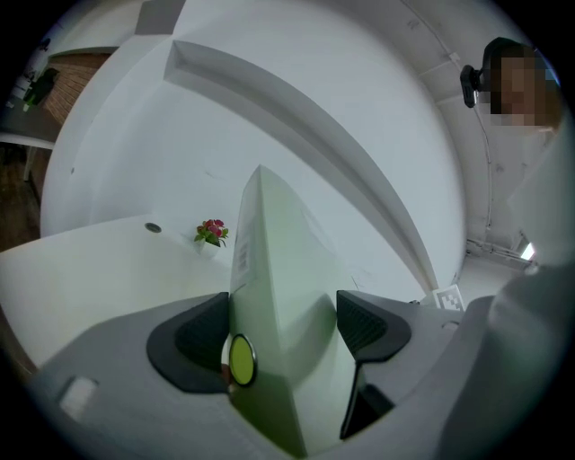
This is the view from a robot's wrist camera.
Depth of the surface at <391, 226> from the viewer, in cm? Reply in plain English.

The depth of the surface at <391, 226> is 89 cm.

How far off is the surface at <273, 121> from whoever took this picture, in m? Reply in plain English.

The surface at <273, 121> appears at a camera distance of 0.55 m.

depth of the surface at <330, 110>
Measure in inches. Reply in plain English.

In this image, the depth of the surface at <330, 110> is roughly 17 in.

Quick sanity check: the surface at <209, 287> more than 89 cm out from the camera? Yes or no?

no

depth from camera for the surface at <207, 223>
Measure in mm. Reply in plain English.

The distance between the lens and the surface at <207, 223> is 474 mm.

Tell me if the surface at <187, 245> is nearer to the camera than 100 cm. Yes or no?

yes

